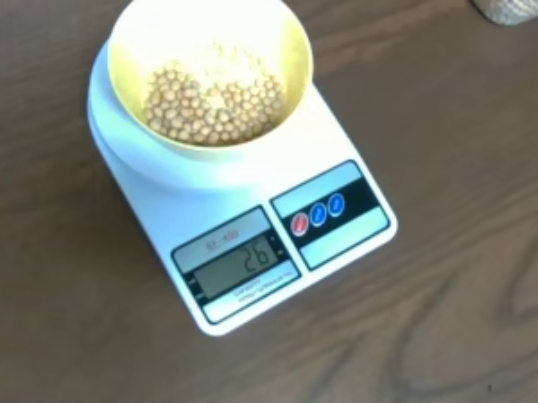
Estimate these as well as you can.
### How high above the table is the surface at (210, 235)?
Its height is 2.1 cm.

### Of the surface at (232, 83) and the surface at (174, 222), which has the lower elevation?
The surface at (174, 222) is lower.

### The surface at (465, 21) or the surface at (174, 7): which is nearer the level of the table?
The surface at (465, 21) is lower.

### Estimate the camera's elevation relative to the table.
The camera is at 38.5 cm.

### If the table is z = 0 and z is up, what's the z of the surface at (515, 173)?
Its height is 0.0 cm.

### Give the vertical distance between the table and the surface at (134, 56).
It's 6.2 cm up.

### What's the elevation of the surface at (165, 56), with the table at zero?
It's 4.8 cm up.

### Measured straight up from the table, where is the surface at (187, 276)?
Its height is 1.9 cm.

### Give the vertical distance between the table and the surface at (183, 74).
It's 4.8 cm up.

